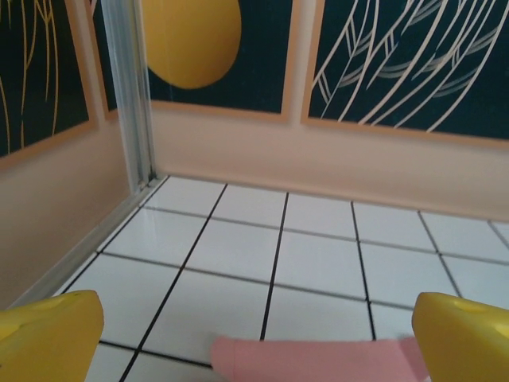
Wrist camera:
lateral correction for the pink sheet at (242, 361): left
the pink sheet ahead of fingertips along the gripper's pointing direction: 99 millimetres
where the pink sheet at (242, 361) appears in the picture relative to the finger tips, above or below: below
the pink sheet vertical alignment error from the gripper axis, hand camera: 165 millimetres down
